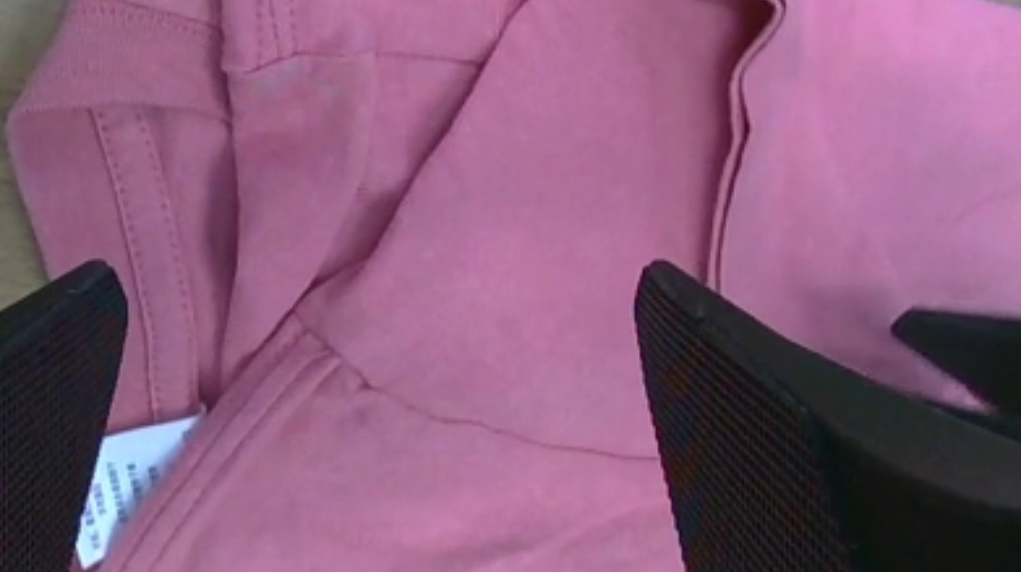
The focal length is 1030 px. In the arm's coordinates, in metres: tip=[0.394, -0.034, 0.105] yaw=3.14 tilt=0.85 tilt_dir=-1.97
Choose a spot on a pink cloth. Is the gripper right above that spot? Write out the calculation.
Pink cloth: pixel (395, 79)
Going straight down, the gripper lands at: (243, 210)
Offset right in the image: about 0.038 m
Offset up in the image: about 0.027 m
Image right, in the arm's axes = (cos(yaw), sin(yaw)) = (cos(3.14), sin(3.14)) = (-1.000, 0.002)
Image up, in the arm's axes = (-sin(yaw), cos(yaw)) = (-0.002, -1.000)
Move = offset right * image right + offset up * image up = 0.038 * (-1.000, 0.002) + 0.027 * (-0.002, -1.000) = (-0.038, -0.027) m
Goal = tip + move = (0.394, -0.034) + (-0.038, -0.027) = (0.356, -0.061) m
Length of the move = sqrt((-0.038)^2 + (-0.027)^2) = 0.047 m
Lined up (within 0.02 m)? 0.047 >= 0.02, so no
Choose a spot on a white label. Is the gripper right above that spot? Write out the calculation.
White label: pixel (134, 458)
Going straight down, the gripper lands at: (243, 210)
Offset right in the image: about -0.023 m
Offset up in the image: about -0.054 m
Image right, in the arm's axes = (cos(yaw), sin(yaw)) = (cos(3.14), sin(3.14)) = (-1.000, 0.002)
Image up, in the arm's axes = (-sin(yaw), cos(yaw)) = (-0.002, -1.000)
Move = offset right * image right + offset up * image up = -0.023 * (-1.000, 0.002) + (-0.054) * (-0.002, -1.000) = (0.023, 0.054) m
Goal = tip + move = (0.394, -0.034) + (0.023, 0.054) = (0.417, 0.020) m
Length of the move = sqrt(0.023^2 + 0.054^2) = 0.059 m
Lined up (within 0.02 m)? 0.059 >= 0.02, so no
